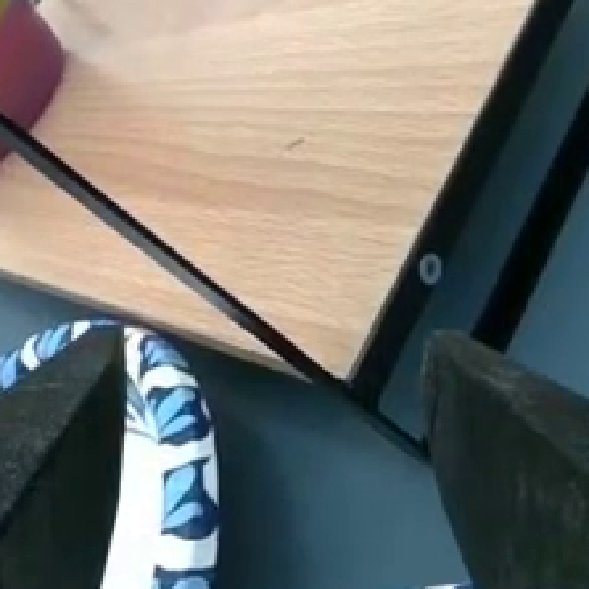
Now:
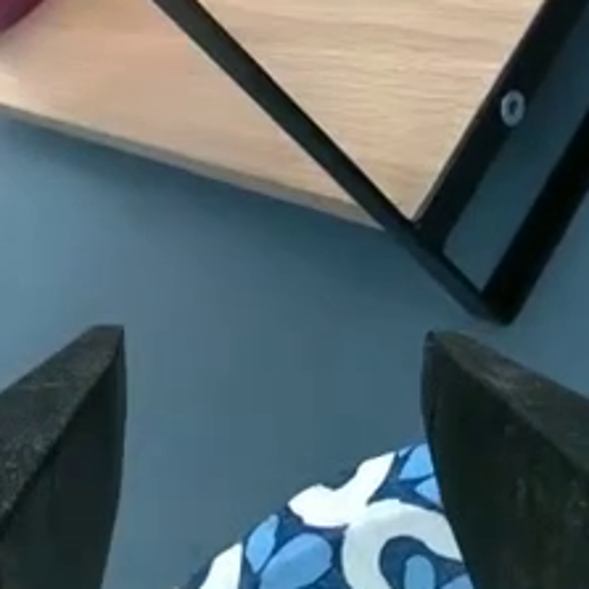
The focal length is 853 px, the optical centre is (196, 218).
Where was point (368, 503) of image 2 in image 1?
out of view
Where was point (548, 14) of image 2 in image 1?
[456, 182]
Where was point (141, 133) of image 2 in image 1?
[100, 291]
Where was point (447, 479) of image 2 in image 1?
on the gripper
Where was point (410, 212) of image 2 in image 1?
[343, 373]
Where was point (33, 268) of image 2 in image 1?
hidden
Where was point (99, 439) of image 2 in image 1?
on the gripper
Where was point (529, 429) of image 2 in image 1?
on the gripper
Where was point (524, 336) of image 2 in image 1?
hidden
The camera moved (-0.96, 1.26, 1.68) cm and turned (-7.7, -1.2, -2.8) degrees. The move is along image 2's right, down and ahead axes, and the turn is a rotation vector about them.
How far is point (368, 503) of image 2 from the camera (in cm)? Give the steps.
Same point in image 1: out of view, so can't triangulate
Estimated depth ~ 16.1 cm
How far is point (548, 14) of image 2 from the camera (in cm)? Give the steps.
Same point in image 1: (456, 182)
Lens distortion: small
Corrected for the turn = (456, 182) rotated by (7.7, 1.2, 2.8) degrees = (484, 79)
Shift in y = 79 - 14 = 65 px
Pixels from centre = 79 - 218 = -139 px
Depth = (focal length * move down - pixels from centre * move ahead) / shift = (853 * 1.26 - (-139) * 1.68) / 65 = (1074.78 - (-233.52)) / 65 = 1308.3 / 65 = 20.1 cm
